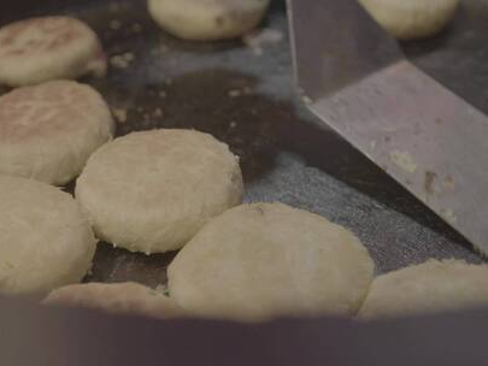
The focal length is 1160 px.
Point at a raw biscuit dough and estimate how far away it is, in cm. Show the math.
Location: (271, 266)
Endpoints: (168, 269), (372, 264)
Size in pixels = sqrt((372 - 168)^2 + (269 - 264)^2) = 204 px
Actual size: about 7.5 cm
Depth = focal length * actual size / size in pixels = 1160 * 7.5 / 204 = 42.6 cm
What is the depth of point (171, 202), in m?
0.462
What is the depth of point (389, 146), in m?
0.493
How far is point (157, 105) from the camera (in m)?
0.555
